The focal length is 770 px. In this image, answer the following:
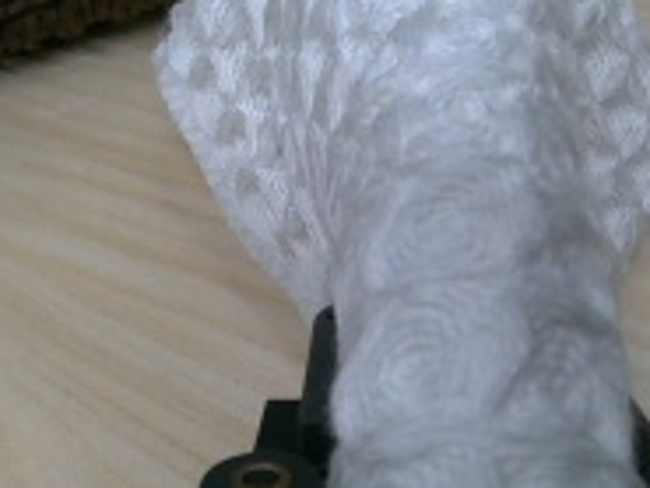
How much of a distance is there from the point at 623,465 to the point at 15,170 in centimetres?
13.1

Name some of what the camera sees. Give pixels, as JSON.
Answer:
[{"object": "white lace cloth", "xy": [447, 198]}]

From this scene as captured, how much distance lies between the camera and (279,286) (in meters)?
0.136

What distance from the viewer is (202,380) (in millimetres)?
127

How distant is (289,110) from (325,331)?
0.030 metres

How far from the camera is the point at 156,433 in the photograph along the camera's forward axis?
0.122m

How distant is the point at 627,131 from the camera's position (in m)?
0.116

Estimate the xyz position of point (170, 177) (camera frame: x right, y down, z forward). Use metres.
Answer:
(-0.030, -0.013, 0.153)

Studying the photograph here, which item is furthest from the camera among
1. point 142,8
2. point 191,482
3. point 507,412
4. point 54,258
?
point 142,8

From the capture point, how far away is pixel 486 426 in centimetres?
6.5

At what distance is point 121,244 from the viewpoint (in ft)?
0.473

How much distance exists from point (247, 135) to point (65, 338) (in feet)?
0.165

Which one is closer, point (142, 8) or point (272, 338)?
point (272, 338)

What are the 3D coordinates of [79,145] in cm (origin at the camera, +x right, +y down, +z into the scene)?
(-5.0, -2.0, 15.9)

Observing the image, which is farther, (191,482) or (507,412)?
(191,482)

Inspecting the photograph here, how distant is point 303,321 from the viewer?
13.0 cm

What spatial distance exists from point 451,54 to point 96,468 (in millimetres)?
82

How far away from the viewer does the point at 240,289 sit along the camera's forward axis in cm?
13.7
